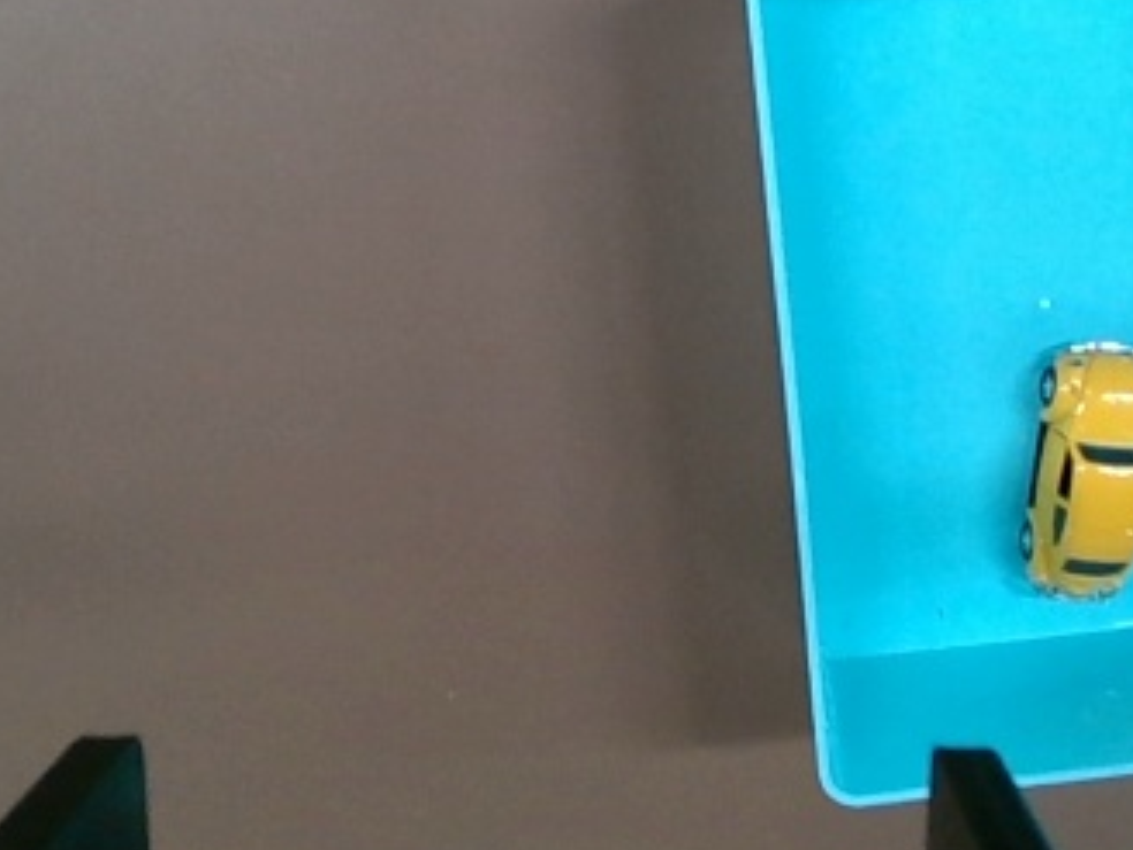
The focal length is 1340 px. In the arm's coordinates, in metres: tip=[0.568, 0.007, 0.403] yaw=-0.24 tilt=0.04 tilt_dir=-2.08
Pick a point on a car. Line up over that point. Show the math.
Car: at (1096, 464)
Where the gripper would land: (611, 286)
Error right in the picture ~ 0.200 m
Error up in the picture ~ -0.072 m
Picture right, in the arm's axes = (cos(yaw), sin(yaw)) = (cos(-0.24), sin(-0.24)) = (0.971, -0.238)
Picture up, in the arm's axes = (-sin(yaw), cos(yaw)) = (0.238, 0.971)
Move = error right * picture right + error up * picture up = 0.200 * (0.971, -0.238) + (-0.072) * (0.238, 0.971) = (0.177, -0.118) m
Goal = tip + move = (0.568, 0.007) + (0.177, -0.118) = (0.745, -0.111) m
Distance to move = sqrt(0.177**2 + (-0.118)**2) = 0.213 m
Already lined up (within 0.02 m)? 0.213 >= 0.02, so no
